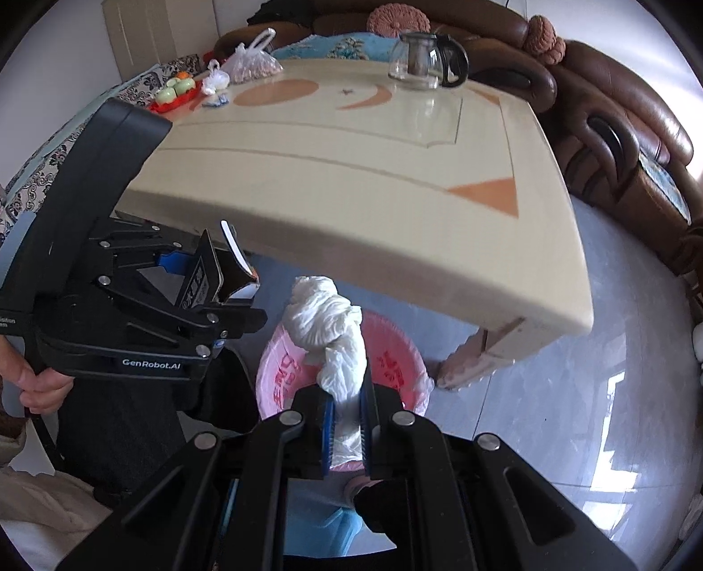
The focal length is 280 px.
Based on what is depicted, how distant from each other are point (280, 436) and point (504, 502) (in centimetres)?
5.8

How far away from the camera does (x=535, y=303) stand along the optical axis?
0.239 metres

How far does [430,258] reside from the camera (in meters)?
0.263

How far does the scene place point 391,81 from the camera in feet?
1.793

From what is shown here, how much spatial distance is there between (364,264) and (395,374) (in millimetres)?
281

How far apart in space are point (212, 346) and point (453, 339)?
0.691 m

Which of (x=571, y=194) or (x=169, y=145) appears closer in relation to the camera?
(x=169, y=145)

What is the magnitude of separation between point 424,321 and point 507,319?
435 mm

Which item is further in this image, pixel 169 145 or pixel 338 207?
pixel 169 145

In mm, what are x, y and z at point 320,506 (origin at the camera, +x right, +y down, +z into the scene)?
(-70, 511, 483)

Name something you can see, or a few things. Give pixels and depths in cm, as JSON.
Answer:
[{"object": "pink-lined bin", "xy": [395, 353], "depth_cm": 46.0}]

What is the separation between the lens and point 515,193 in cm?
32.4

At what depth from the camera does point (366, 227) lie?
28.3cm

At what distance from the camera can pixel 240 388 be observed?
44.8 centimetres

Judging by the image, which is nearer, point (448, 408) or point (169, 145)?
point (169, 145)

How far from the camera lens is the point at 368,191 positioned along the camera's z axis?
312 mm

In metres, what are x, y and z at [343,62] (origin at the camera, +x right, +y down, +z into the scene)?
(-0.023, -0.719, 0.667)

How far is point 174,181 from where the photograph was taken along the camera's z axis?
0.346 m
